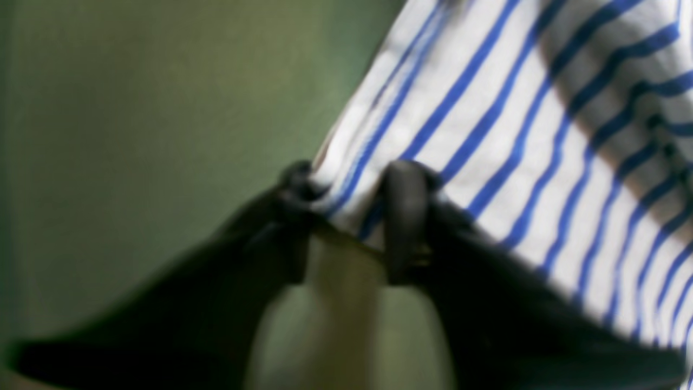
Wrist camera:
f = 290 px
Camera-to-green cloth at (x=136, y=136) range?
Options: 7.9 inches | 22.4 inches | 13.3 inches | 4.7 inches
Answer: 4.7 inches
the surface at (x=25, y=86) further than 3.1 inches from cam
Options: Yes | No
Answer: Yes
The surface at (x=364, y=325) — depth?
Options: 7.1 inches | 5.0 inches | 10.0 inches
Answer: 5.0 inches
From this vantage point, how far off is the surface at (x=402, y=301)?
Options: 2.3 inches | 24.2 inches | 5.1 inches | 11.1 inches
Answer: 5.1 inches
What distance is there between the green cloth at (x=136, y=136) and the surface at (x=25, y=86)?
Options: 1.8 inches | 0.9 inches | 1.3 inches | 2.5 inches
Answer: 1.8 inches
